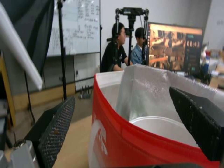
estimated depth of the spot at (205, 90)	28.9 cm
